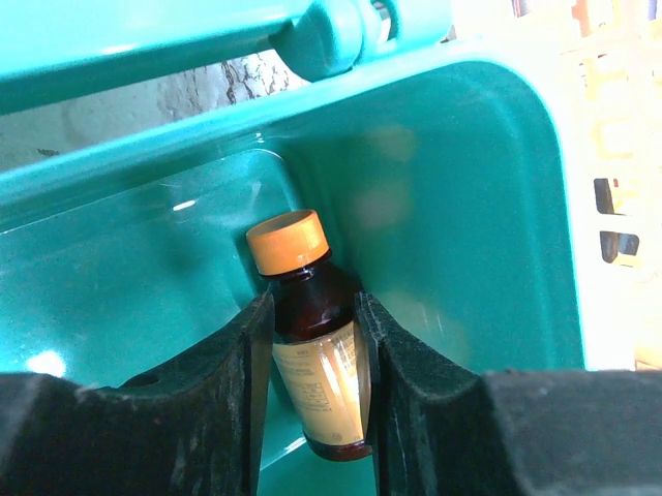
<question>Check the distance from my fingertips to the glossy amber bottle.</question>
<answer>0.4 centimetres</answer>
<question>Measure the gap from the fingertips to the orange cap.</question>
<answer>2.4 centimetres</answer>
